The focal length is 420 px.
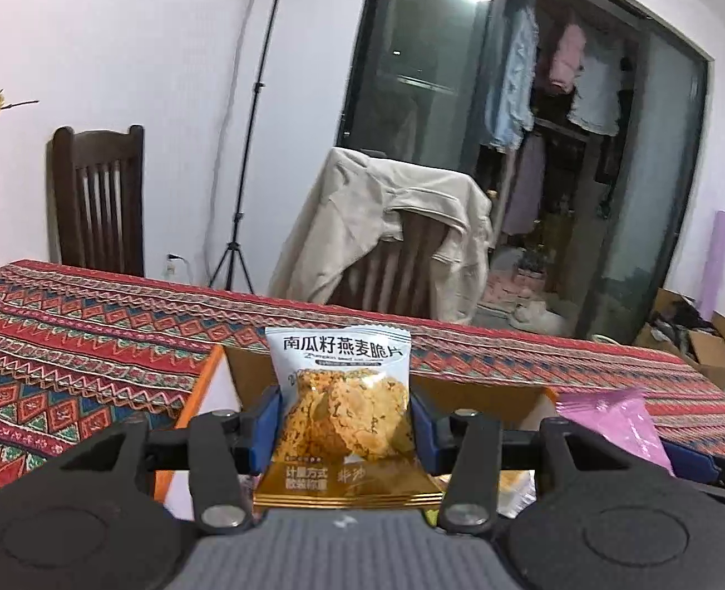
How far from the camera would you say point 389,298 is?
4.159 feet

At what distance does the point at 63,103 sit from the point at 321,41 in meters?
1.30

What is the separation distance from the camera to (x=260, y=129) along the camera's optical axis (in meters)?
1.63

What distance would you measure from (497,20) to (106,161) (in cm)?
190.3

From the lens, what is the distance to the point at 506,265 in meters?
3.73

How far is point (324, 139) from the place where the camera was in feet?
5.80

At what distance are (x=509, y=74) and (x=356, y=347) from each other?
2.66m

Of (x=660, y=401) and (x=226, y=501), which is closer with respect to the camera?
(x=226, y=501)

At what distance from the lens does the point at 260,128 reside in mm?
1628

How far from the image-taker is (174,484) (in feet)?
0.69

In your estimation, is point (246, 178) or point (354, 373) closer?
point (354, 373)

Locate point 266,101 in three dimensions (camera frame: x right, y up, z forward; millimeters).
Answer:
(-400, 815, 1591)

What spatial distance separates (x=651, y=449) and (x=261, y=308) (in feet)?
1.72

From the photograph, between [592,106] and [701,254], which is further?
[592,106]

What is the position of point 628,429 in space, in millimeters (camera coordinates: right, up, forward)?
(136, -68, 173)

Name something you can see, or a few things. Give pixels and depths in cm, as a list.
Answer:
- red patterned woven tablecloth (72, 334): 41.1 cm
- white-and-gold oat crisp packet (342, 412): 13.5 cm
- pink foil snack pouch (612, 420): 17.5 cm

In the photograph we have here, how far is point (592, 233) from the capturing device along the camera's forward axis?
335.6cm

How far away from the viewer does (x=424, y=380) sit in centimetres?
37.4
